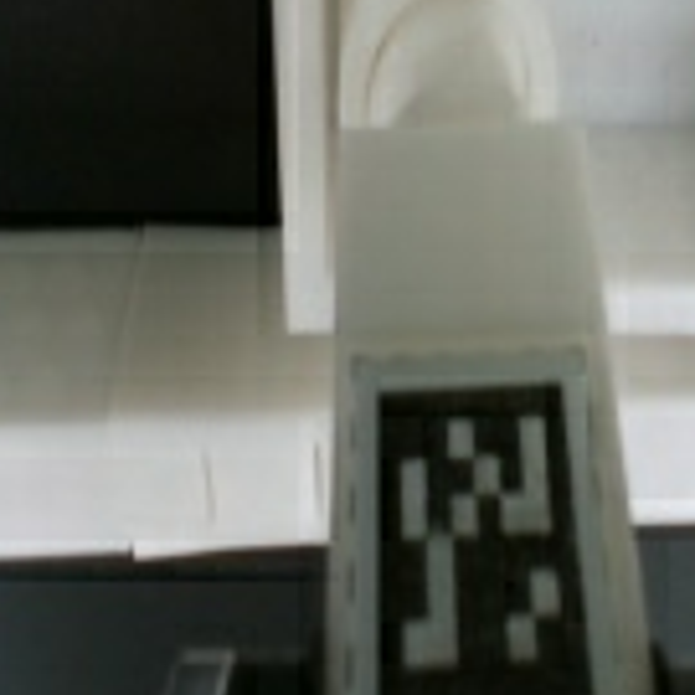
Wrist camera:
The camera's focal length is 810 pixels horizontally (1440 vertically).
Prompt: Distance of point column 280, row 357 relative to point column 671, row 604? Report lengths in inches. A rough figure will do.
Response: approx. 5 inches

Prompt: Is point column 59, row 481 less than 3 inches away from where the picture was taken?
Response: no

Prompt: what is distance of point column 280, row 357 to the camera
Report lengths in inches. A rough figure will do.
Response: approx. 6 inches

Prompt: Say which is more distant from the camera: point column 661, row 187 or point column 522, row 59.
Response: point column 661, row 187

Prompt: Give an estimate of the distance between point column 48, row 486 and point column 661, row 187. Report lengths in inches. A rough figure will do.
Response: approx. 5 inches

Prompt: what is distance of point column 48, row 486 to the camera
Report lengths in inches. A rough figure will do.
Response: approx. 6 inches

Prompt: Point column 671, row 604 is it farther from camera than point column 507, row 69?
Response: yes

